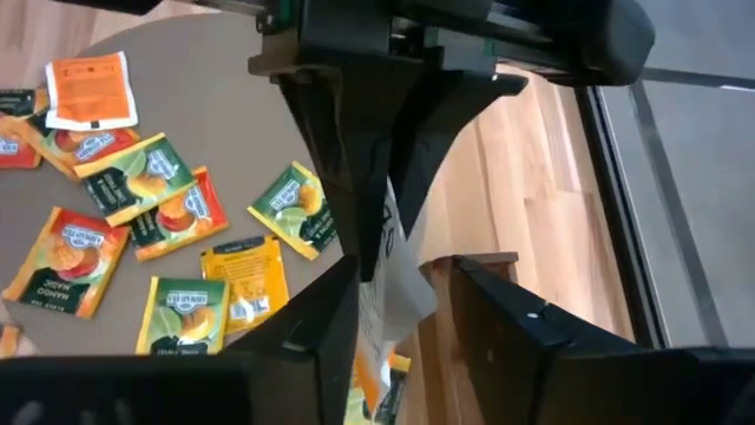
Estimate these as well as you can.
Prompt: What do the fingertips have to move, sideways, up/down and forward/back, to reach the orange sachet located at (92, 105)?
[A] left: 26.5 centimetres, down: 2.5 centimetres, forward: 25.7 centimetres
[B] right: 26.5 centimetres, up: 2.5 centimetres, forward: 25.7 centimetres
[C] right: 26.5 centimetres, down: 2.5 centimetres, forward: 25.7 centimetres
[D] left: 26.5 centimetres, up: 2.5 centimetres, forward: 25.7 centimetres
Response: D

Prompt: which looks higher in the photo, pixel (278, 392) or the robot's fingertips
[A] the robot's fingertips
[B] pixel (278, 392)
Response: A

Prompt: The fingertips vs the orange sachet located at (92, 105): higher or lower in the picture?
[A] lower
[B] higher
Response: A

